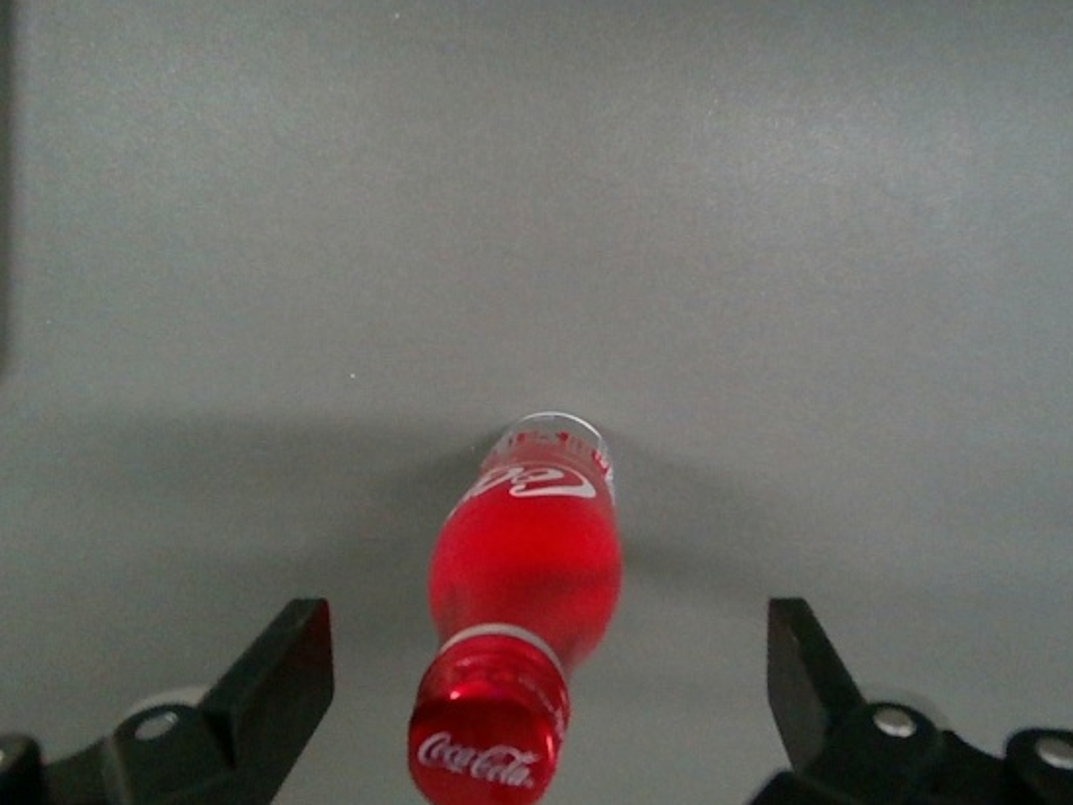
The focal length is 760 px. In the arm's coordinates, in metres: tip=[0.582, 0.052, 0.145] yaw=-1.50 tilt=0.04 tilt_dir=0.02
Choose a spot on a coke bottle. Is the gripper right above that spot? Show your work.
Coke bottle: at (521, 639)
Spot straight below the gripper: (541, 612)
Gap right in the image: about -0.002 m
Gap up in the image: about 0.004 m
Image right, in the arm's axes = (cos(yaw), sin(yaw)) = (cos(-1.50), sin(-1.50)) = (0.071, -0.997)
Image up, in the arm's axes = (-sin(yaw), cos(yaw)) = (0.997, 0.071)
Move = gap right * image right + gap up * image up = -0.002 * (0.071, -0.997) + 0.004 * (0.997, 0.071) = (0.004, 0.002) m
Goal = tip + move = (0.582, 0.052) + (0.004, 0.002) = (0.586, 0.054) m
Distance to move = sqrt(0.004^2 + 0.002^2) = 0.004 m
Lined up (within 0.02 m)? 0.004 < 0.02, so yes
